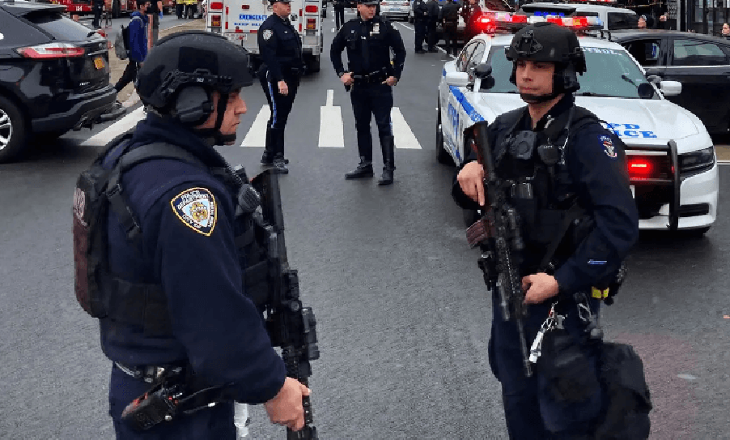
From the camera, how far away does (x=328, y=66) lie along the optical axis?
2857 centimetres

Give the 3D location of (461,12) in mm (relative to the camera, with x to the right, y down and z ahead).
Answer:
(2922, -6259, 33464)

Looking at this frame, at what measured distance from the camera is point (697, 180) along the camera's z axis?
8.52m

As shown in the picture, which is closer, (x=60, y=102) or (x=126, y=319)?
(x=126, y=319)

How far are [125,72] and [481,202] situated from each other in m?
16.2

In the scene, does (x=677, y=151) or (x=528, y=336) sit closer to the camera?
(x=528, y=336)

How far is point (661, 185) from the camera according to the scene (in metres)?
8.34

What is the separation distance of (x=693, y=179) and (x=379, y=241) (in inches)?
97.3

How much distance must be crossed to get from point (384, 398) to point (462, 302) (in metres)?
1.82

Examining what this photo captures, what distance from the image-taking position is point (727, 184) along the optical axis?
37.9 feet

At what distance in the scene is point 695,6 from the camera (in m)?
39.7

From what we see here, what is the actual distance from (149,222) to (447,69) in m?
9.55

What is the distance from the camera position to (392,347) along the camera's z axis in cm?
621

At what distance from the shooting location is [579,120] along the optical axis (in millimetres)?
3762

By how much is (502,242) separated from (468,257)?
465 cm

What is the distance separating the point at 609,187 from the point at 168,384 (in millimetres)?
1580

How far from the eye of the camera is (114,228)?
9.24 ft

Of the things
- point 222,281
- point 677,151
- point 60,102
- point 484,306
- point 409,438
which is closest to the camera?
point 222,281

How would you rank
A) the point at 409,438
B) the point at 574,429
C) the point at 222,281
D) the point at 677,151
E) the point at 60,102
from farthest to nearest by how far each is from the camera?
the point at 60,102
the point at 677,151
the point at 409,438
the point at 574,429
the point at 222,281

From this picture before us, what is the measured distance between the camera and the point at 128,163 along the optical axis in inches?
109

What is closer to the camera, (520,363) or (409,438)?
(520,363)

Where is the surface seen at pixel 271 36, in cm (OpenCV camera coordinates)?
(-99, -194, 1176)

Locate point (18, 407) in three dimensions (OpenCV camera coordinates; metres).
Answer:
(-1.67, 0.90, 5.33)
